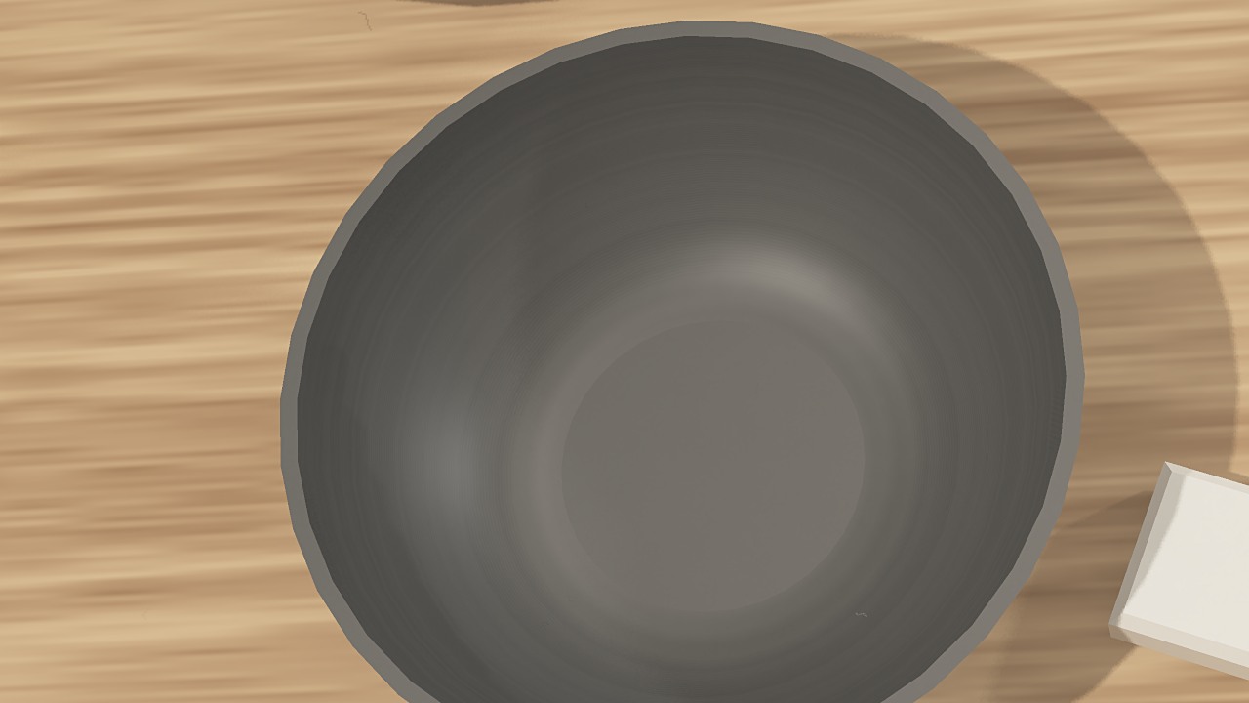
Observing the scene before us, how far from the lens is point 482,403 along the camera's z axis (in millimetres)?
582

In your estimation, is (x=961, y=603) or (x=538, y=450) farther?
(x=538, y=450)

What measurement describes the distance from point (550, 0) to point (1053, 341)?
13.5cm

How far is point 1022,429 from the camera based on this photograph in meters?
0.55

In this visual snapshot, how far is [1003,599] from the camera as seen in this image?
1.692ft

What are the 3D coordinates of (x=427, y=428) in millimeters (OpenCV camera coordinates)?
(-35, 13, 575)

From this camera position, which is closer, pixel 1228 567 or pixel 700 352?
pixel 1228 567

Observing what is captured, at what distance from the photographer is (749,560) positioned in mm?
567

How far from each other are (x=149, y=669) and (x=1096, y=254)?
0.18 metres

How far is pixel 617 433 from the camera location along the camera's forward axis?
1.904 feet

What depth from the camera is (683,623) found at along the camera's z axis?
565 millimetres

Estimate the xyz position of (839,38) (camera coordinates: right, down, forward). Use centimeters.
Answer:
(4.0, -5.8, 60.4)

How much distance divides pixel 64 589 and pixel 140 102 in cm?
9.8

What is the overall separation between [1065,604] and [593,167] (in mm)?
113

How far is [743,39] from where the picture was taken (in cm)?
56.1

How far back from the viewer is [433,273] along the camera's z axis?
576mm
